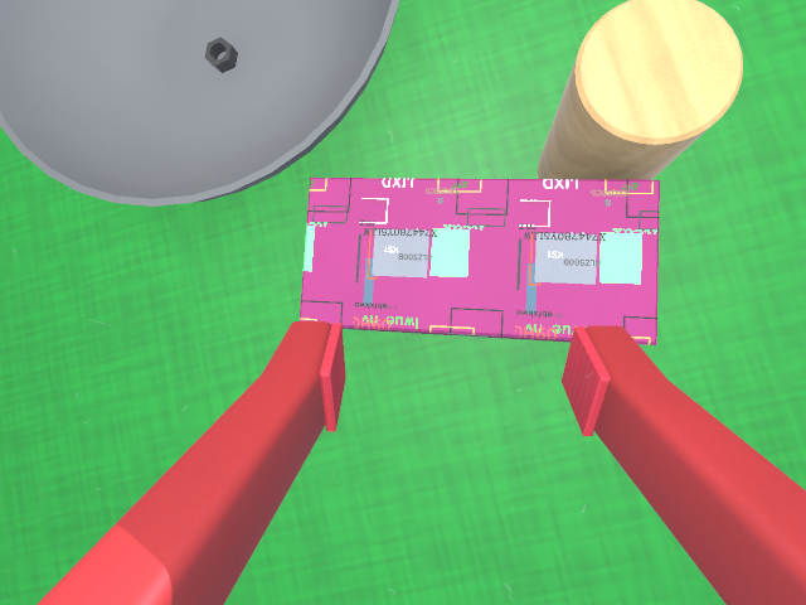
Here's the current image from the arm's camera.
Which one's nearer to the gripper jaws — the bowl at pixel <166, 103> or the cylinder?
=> The cylinder.
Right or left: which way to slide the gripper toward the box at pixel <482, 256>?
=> Right.
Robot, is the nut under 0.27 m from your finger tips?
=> Yep.
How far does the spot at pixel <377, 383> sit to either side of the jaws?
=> Left by 0.025 m.
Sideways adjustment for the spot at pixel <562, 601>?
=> Right by 0.055 m.
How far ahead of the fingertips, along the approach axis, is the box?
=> 0.053 m.
